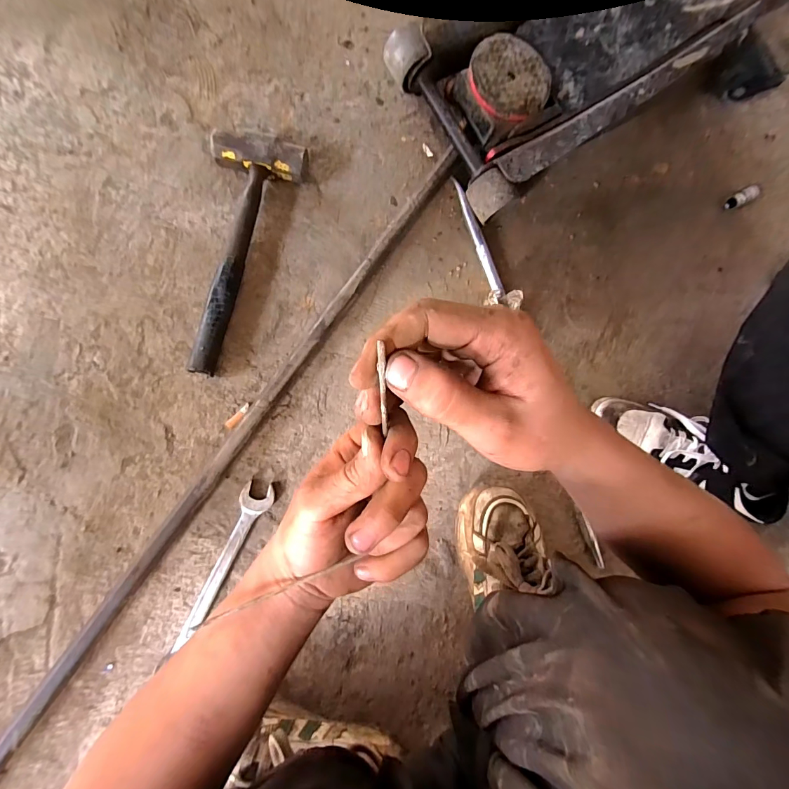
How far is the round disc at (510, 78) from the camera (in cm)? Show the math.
Endpoints: (510, 33), (510, 122)
Real size ≈ 11.4 cm
Size in pixels = 122 - 33 = 89 px
Focal length ≈ 390 px
Distance = focal length × real size / size in pixels = 390 × 11.4 / 89 = 50.0 cm
